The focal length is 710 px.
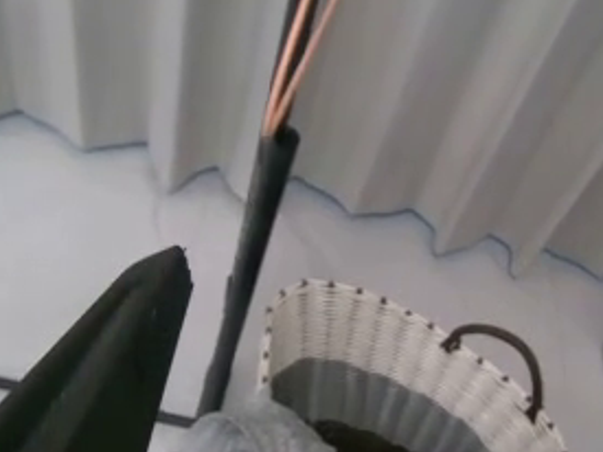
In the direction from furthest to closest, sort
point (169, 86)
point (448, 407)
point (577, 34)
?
point (169, 86), point (577, 34), point (448, 407)

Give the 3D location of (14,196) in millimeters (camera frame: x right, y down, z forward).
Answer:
(-535, -53, 1429)

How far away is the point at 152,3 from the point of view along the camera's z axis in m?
1.296

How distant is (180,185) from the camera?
1530 mm

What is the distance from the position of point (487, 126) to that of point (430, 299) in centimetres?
39.8

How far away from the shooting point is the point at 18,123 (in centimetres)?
154.4

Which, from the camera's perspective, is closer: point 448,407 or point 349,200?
point 448,407

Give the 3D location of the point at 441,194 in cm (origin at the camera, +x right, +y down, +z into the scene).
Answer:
(30.9, -7.0, 151.3)

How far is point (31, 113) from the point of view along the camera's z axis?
1.534m

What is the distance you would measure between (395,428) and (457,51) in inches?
26.31

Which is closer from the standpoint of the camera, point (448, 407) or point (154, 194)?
point (448, 407)

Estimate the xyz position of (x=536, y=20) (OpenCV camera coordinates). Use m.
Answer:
(0.395, -0.345, 1.160)

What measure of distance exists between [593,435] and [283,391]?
0.770 meters

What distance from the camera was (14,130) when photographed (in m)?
1.529

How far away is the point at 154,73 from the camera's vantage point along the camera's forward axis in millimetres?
1402

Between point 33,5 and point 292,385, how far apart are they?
32.56 inches

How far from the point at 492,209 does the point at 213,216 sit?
23.28 inches

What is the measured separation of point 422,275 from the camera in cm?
154.1

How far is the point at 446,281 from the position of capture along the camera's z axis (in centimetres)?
154.4

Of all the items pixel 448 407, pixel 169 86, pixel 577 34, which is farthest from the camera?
pixel 169 86

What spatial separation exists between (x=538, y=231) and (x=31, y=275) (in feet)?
3.311

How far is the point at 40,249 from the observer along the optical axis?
1.367 meters

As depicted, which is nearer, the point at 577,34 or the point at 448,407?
the point at 448,407
